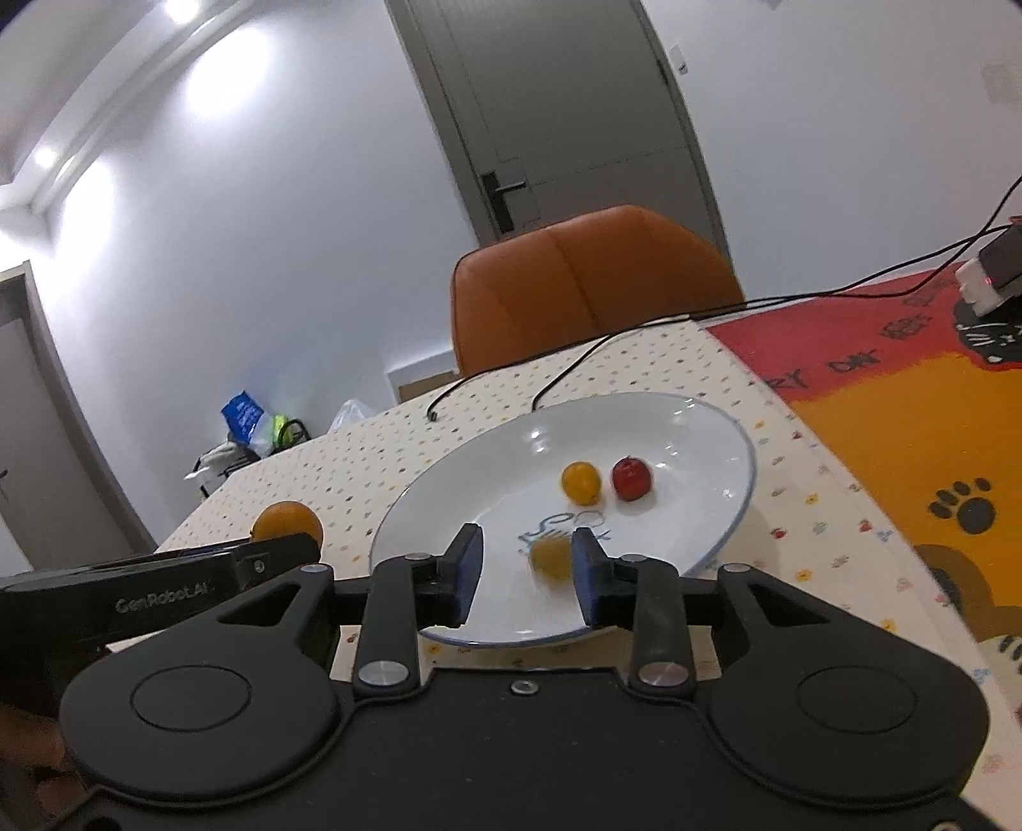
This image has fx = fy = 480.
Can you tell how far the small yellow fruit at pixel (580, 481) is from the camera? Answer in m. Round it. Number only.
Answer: 0.28
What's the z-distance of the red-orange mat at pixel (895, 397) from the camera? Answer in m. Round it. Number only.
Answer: 0.26
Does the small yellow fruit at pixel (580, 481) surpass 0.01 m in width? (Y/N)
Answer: Y.
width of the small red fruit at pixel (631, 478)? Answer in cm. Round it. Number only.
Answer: 2
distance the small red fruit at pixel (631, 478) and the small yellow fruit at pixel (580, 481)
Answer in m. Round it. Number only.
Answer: 0.03
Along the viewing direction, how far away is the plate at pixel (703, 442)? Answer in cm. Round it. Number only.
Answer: 25
